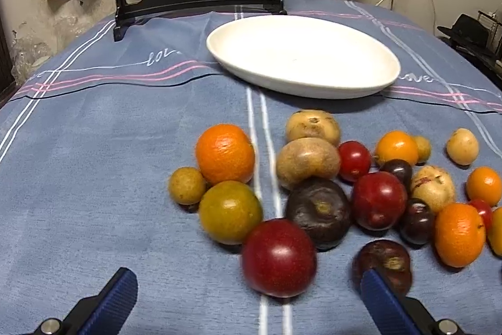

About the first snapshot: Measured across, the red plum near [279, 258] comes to 38mm.
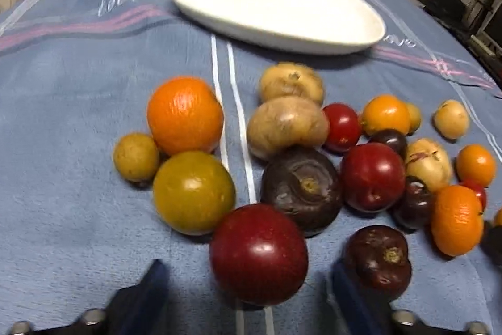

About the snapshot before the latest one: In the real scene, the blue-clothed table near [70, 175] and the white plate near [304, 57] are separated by 321mm, point to point.
